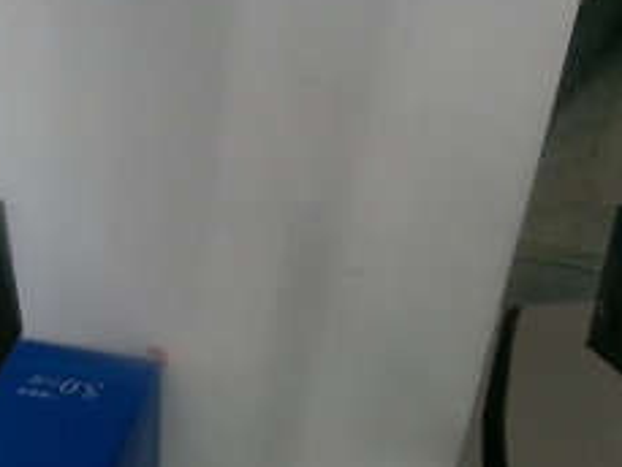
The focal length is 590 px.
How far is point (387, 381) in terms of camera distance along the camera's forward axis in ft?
0.878

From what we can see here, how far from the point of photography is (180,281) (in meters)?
0.252

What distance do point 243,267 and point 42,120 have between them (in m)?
0.103

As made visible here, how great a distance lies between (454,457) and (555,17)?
0.630ft

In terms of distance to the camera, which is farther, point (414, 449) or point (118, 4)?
point (414, 449)

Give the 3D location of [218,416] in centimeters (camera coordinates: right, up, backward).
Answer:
(-4.4, -8.6, -27.8)

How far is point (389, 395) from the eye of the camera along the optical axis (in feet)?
0.887

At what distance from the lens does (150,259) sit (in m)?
0.249

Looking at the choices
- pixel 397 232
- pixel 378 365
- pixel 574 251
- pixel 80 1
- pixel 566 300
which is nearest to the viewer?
pixel 80 1

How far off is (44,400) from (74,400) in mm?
12

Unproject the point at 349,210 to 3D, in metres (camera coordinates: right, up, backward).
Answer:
(0.014, 0.009, -0.238)

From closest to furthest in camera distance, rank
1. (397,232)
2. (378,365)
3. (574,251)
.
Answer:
1. (397,232)
2. (378,365)
3. (574,251)

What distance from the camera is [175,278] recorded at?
0.826 feet

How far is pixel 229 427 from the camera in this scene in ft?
0.921

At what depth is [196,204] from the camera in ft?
0.784

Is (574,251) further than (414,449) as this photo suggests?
Yes

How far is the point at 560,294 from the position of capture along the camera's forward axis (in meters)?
0.388

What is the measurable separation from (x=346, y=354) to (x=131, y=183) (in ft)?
0.388

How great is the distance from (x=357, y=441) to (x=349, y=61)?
6.75 inches

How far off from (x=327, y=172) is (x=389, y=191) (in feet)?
0.084

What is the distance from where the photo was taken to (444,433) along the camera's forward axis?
27.7 centimetres

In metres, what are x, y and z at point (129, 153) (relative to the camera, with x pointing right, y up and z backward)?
(-0.074, 0.033, -0.231)
